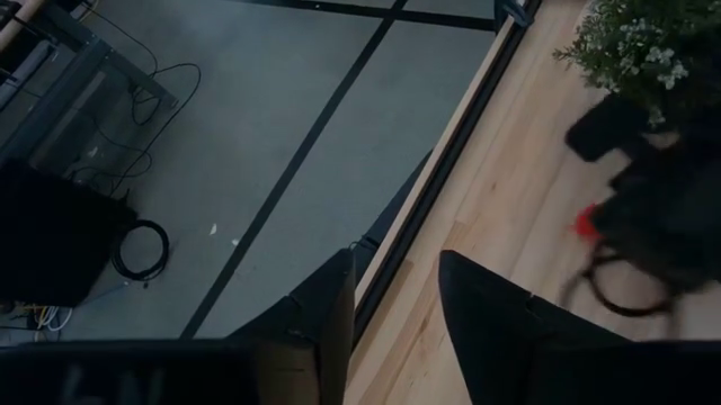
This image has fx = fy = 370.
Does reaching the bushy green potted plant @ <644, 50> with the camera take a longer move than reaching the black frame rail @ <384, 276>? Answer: no
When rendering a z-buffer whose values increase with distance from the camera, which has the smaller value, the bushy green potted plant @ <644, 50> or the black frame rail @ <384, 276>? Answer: the bushy green potted plant
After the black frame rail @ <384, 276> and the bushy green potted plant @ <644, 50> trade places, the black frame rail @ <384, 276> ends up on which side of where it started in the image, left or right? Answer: right
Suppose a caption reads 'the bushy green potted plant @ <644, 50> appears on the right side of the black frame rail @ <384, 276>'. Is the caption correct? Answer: yes
